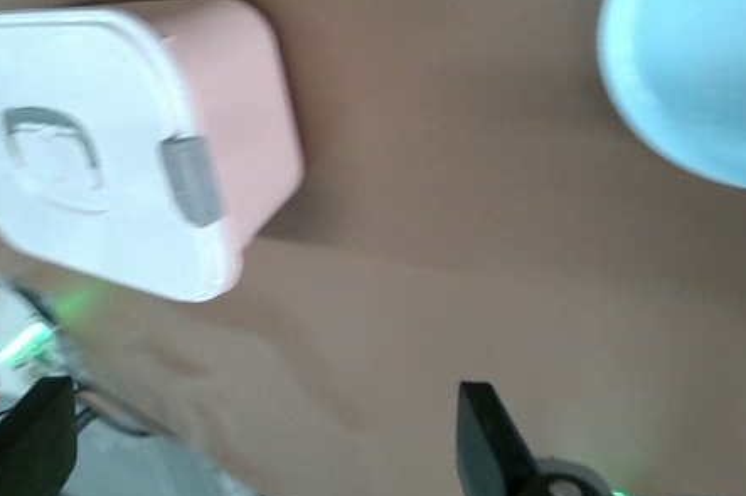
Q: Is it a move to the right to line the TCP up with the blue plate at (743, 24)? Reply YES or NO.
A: YES
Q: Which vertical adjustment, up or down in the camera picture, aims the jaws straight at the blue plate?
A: up
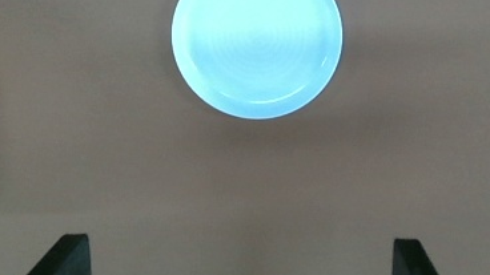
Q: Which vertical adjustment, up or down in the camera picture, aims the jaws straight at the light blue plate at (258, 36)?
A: up
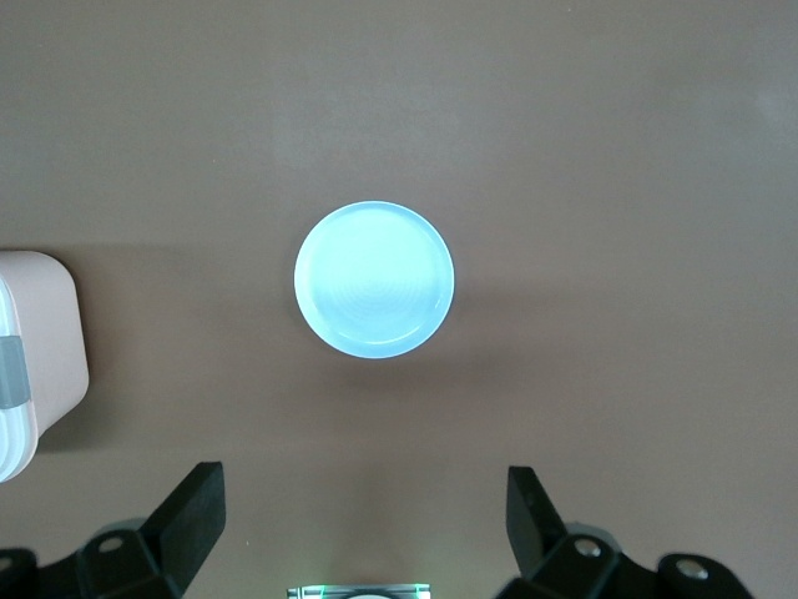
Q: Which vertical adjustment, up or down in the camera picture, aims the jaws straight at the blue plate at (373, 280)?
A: up
